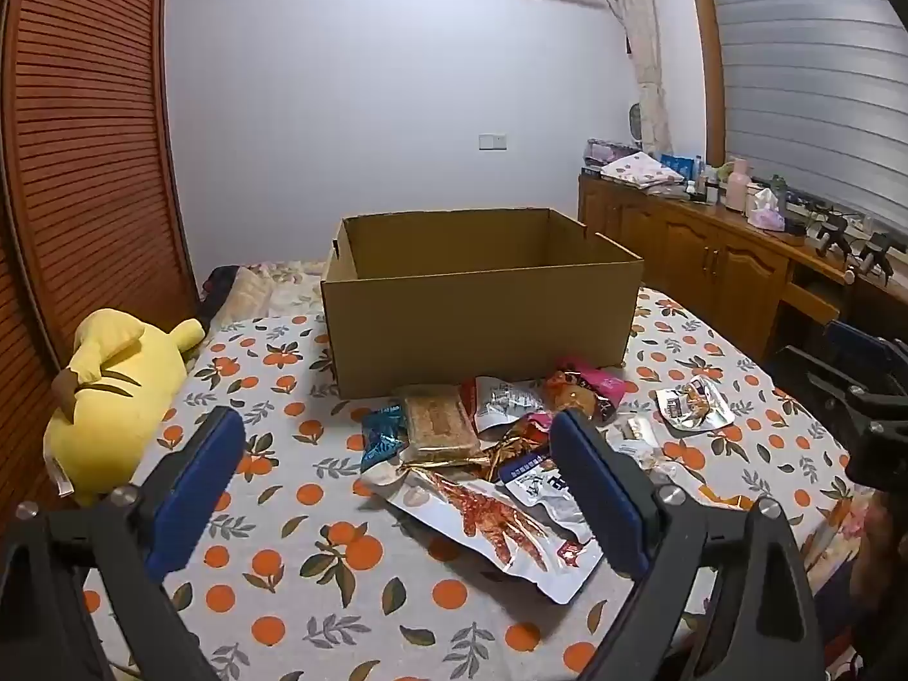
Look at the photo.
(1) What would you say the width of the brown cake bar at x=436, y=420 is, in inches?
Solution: 2.0 in
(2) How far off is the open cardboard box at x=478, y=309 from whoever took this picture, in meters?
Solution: 0.333 m
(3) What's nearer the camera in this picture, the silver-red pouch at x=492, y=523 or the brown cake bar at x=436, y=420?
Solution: The silver-red pouch
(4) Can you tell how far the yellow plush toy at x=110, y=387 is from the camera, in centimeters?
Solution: 46.0 cm
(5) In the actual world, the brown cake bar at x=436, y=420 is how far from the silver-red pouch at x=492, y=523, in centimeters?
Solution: 10.7 cm
